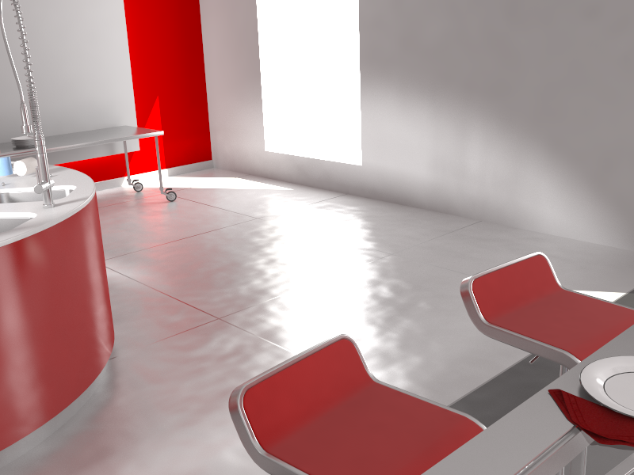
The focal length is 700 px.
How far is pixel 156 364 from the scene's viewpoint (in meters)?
3.47

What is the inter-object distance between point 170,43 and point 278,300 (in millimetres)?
4392

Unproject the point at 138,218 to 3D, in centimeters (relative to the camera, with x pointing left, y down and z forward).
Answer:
(158, -17, 618)

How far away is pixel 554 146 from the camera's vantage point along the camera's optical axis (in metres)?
5.08

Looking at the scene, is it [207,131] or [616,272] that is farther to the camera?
[207,131]

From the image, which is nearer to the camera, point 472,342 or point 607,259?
point 472,342

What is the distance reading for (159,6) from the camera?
740 centimetres

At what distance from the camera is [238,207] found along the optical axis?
6.42 m

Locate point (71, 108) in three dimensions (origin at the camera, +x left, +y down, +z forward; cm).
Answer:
(234, -124, 664)

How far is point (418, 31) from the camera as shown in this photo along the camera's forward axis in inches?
225

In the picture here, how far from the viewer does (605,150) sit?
15.8 feet

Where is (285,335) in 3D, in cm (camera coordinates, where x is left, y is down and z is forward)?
(17, 52, 375)

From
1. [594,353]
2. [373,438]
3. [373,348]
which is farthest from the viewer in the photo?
[373,348]

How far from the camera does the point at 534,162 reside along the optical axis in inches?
206

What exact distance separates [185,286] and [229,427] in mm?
1737

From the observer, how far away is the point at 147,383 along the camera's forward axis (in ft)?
10.8

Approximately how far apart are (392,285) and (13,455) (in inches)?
94.9

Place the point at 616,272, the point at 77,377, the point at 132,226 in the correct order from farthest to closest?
the point at 132,226 → the point at 616,272 → the point at 77,377

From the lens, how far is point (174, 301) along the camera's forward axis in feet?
14.0

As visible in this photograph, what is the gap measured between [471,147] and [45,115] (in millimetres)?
3878

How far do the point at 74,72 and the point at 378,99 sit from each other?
2892 mm

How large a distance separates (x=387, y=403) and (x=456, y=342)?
6.70 ft

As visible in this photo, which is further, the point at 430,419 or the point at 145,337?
the point at 145,337
